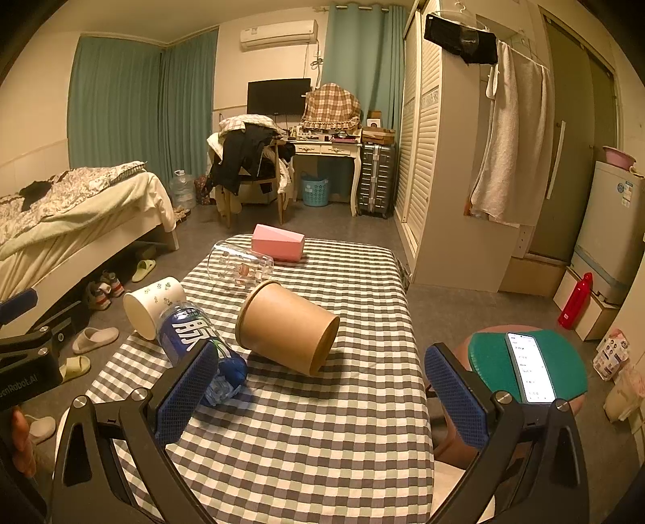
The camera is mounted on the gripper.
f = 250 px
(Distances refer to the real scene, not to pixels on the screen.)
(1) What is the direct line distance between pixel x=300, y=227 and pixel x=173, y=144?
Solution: Straight line: 2.52 m.
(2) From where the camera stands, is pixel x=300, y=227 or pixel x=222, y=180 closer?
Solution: That's pixel x=222, y=180.
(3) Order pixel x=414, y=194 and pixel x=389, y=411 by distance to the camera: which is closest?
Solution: That would be pixel x=389, y=411.
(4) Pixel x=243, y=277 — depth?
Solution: Depth: 0.39 m.
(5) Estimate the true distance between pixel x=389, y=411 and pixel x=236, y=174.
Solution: Around 1.67 m.
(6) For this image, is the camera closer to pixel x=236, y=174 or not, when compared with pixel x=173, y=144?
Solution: Yes
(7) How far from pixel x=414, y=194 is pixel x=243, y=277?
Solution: I get 1.62 m.
